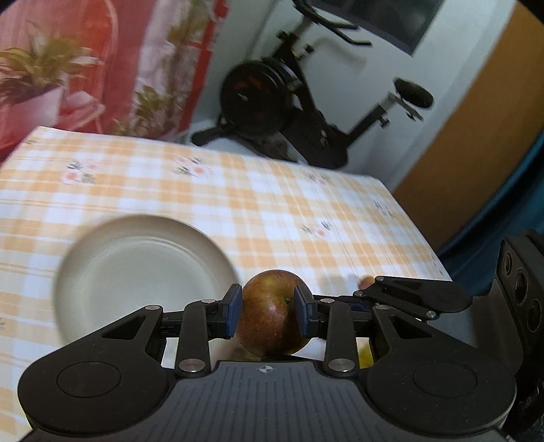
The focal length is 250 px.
(1) What's the range from the camera to pixel (314, 256) in centimetres?
Solution: about 37.6 cm
(2) What's the spatial distance between pixel (133, 184) and pixel (90, 276) in centimetres?
Solution: about 16.6 cm
(3) which one closer to camera, pixel (299, 265) or pixel (367, 104)?
Solution: pixel (299, 265)
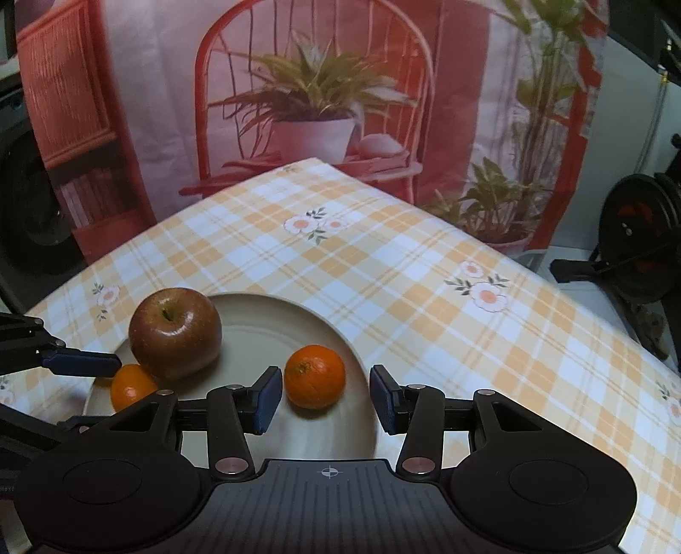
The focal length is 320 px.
(4) What's the range from the camera to pixel (298, 452) in centimetres?
Solution: about 17.7 cm
(5) What's the spatial distance between pixel (144, 115) and pixel (546, 110) in centimetres?
Solution: about 80.6 cm
(6) which one closer to camera, pixel (139, 171) or pixel (144, 115)?
Solution: pixel (144, 115)
